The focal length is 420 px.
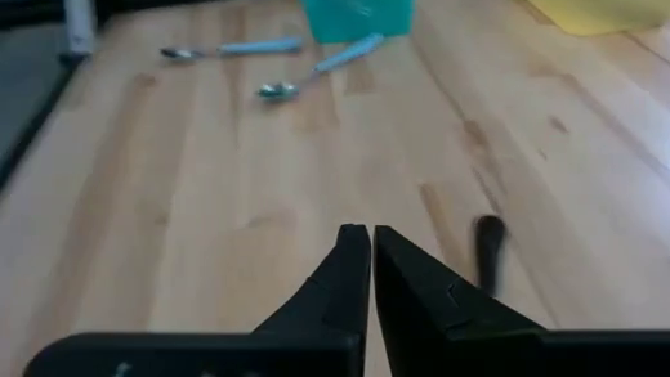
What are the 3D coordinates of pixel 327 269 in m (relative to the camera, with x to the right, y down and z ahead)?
(-0.001, 0.015, 0.080)

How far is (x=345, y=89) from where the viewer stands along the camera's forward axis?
1.292 feet

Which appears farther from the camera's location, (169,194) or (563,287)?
(169,194)

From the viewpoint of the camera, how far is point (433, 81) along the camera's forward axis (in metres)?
0.390

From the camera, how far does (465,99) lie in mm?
366

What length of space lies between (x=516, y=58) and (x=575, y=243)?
22.5 cm

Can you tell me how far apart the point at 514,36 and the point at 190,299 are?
1.326 ft

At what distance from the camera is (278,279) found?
0.837 ft

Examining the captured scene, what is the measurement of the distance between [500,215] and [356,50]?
0.784ft

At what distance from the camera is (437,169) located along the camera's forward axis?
0.310 metres

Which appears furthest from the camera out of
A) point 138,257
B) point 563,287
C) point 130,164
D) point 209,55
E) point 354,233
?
point 209,55

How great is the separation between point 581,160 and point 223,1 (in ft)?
1.620

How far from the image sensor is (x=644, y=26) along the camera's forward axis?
0.429 metres

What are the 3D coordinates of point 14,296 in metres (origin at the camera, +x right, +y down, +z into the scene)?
(-0.199, 0.067, 0.262)

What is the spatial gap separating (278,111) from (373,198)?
0.137 meters

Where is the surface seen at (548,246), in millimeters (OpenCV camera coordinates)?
(130, 35, 255)

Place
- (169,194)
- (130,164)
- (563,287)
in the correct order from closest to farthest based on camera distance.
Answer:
(563,287), (169,194), (130,164)

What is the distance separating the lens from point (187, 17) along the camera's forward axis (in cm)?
54.9

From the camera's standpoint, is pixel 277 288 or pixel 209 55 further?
pixel 209 55

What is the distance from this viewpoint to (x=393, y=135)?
13.41 inches

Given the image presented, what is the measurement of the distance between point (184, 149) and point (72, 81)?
0.675 ft

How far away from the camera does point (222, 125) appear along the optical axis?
37.0 cm
